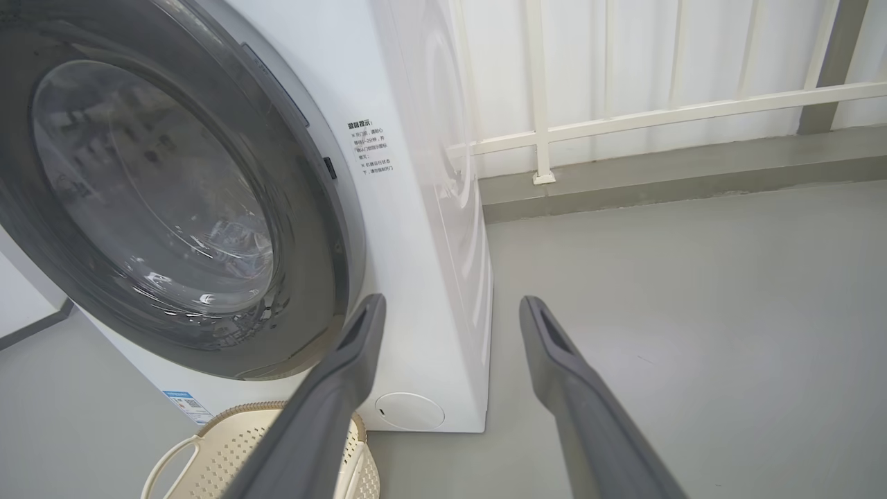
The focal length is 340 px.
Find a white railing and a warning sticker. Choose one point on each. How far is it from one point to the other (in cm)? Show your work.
White railing: pixel (811, 95), depth ≈ 95.4 cm
Warning sticker: pixel (368, 134), depth ≈ 29.7 cm
Gap in the image plane ≈ 125.3 cm
Depth gap = 95.4 - 29.7 = 65.7 cm
Straight-line distance = √(gap in the image plane² + depth gap²) = √(125.3² + 65.7²) = 141.5 cm
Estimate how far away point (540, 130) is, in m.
1.126
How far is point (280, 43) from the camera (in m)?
0.268
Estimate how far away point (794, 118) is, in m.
1.074
